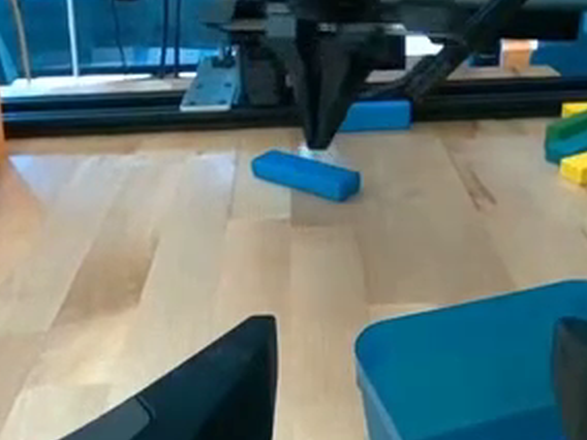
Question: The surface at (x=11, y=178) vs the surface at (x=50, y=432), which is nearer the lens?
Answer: the surface at (x=50, y=432)

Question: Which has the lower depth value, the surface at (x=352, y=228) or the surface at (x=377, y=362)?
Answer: the surface at (x=377, y=362)

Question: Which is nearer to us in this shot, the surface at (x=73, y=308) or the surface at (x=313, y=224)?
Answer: the surface at (x=73, y=308)

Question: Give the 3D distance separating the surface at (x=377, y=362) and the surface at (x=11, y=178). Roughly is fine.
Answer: 0.43 m

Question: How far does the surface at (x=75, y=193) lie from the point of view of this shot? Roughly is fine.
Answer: 0.56 m

